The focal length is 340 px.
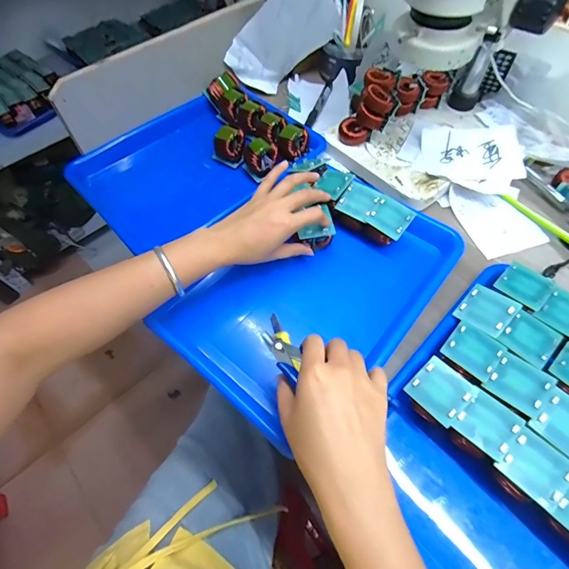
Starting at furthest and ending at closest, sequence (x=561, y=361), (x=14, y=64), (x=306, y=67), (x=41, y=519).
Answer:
1. (x=14, y=64)
2. (x=41, y=519)
3. (x=306, y=67)
4. (x=561, y=361)

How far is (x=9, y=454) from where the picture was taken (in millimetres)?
1005

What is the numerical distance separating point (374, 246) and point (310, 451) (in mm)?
286

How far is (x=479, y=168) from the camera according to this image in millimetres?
489

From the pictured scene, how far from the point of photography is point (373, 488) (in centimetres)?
21.7

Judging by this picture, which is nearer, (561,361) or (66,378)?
(561,361)

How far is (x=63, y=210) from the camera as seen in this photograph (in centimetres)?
123.8

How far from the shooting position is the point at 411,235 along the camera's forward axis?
44.0cm

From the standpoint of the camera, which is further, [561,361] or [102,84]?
[102,84]

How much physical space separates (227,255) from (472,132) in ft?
1.390

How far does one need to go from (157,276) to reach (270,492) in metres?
0.357

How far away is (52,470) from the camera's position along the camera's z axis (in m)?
1.007

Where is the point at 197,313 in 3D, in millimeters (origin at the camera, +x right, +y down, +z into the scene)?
(-101, 34, 401)

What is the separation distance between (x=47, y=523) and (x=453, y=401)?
1181 millimetres

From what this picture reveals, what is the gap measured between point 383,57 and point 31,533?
142.4cm

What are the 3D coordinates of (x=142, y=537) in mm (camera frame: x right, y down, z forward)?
(-173, 309, 420)

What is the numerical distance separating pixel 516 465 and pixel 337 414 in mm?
168

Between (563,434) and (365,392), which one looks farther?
(563,434)

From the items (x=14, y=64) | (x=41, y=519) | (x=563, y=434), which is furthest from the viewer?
(x=14, y=64)

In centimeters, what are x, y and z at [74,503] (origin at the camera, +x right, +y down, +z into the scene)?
(-60.4, 63.0, 99.1)

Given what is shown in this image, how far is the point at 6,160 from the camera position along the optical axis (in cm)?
101.4

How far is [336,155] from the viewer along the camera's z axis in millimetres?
535

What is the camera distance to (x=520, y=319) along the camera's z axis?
1.127 feet
